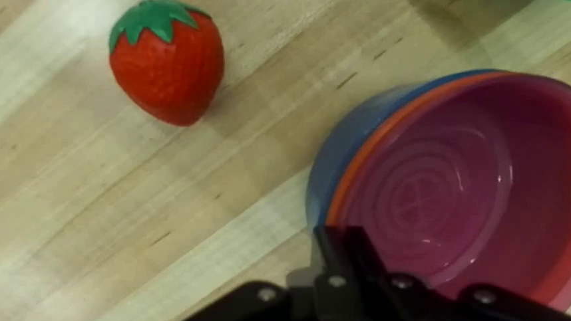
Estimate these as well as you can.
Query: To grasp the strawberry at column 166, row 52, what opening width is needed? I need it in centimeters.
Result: About 4.4 cm.
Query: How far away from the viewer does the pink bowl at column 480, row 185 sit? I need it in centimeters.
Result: About 22.5 cm.
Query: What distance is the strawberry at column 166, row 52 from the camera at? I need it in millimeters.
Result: About 177 mm.
